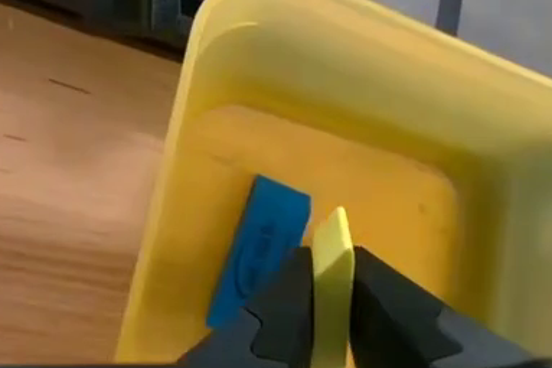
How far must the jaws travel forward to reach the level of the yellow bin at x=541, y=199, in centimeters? roughly 5.0 centimeters
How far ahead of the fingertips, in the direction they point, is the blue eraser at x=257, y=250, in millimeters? roughly 37 millimeters
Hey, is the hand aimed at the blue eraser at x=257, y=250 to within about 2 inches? yes
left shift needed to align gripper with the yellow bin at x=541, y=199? no
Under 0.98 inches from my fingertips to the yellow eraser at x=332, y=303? yes
